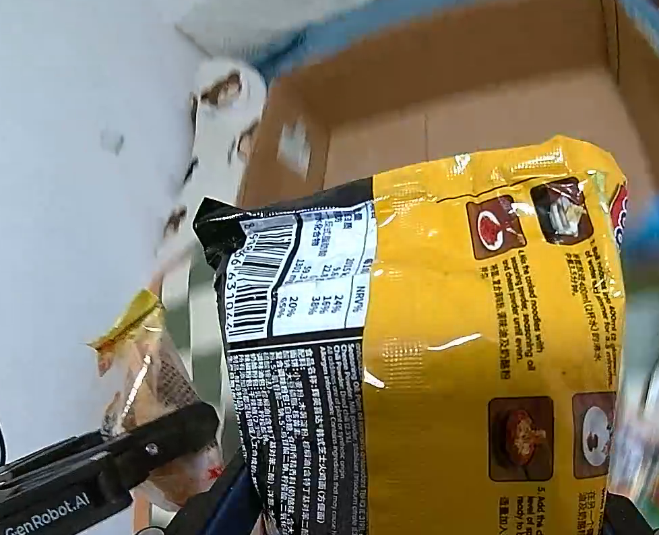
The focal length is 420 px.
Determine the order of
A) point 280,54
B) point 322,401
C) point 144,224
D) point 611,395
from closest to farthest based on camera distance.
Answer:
point 611,395 < point 322,401 < point 144,224 < point 280,54

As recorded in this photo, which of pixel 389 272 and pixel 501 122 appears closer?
pixel 389 272

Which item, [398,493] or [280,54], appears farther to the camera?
[280,54]

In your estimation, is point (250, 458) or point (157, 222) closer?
point (250, 458)

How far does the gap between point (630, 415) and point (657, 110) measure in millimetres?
219

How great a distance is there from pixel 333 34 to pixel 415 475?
1.546 m

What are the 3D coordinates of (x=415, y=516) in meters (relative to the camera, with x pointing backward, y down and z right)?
(-0.071, 0.049, 0.016)

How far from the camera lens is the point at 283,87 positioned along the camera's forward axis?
0.408 meters

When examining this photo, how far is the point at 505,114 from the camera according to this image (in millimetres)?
355

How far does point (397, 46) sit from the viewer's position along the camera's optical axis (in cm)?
35.7

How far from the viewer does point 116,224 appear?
3.577ft

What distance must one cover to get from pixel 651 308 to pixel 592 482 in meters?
0.242

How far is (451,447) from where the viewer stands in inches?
2.79

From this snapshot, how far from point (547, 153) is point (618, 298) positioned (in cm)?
3.9

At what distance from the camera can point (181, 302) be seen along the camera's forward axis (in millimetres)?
545

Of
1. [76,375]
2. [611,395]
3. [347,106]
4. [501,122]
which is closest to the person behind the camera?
[611,395]

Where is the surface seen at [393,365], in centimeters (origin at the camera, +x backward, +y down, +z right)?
(-7.7, 1.8, 1.2)

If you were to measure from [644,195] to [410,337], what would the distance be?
0.294 m

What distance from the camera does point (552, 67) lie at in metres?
0.327

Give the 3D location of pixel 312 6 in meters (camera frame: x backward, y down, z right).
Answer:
(-1.421, -1.038, -0.116)

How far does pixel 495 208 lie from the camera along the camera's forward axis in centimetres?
8.6

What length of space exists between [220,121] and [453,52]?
1.140m

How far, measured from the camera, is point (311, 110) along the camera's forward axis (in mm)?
439
